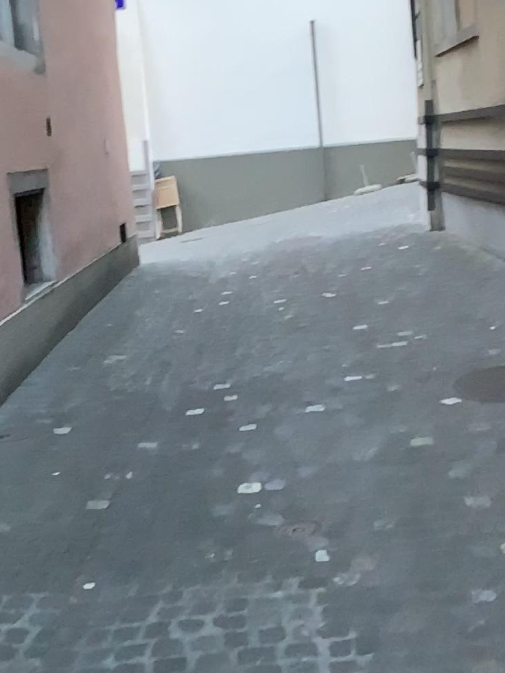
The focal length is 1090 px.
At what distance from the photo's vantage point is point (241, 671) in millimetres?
2983

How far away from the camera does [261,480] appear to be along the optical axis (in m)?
4.40

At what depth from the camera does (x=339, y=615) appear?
3235mm

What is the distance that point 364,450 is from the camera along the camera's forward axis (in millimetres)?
4585

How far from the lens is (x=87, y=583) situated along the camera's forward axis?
3618mm

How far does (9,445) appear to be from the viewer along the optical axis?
199 inches

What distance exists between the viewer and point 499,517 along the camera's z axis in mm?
3734
